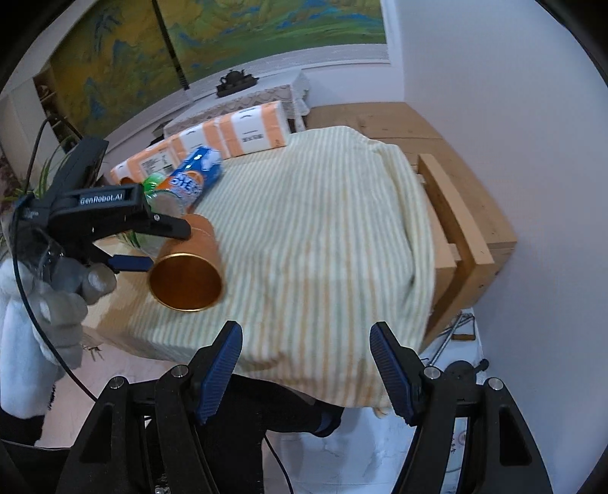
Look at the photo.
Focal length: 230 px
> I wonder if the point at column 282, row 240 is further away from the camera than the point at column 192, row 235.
yes
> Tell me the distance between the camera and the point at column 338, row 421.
approximately 64.3 centimeters
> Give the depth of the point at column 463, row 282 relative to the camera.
approximately 23.9 centimeters
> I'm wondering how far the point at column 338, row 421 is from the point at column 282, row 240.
approximately 69.2 centimeters
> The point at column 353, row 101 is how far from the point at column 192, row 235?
approximately 173.6 centimeters
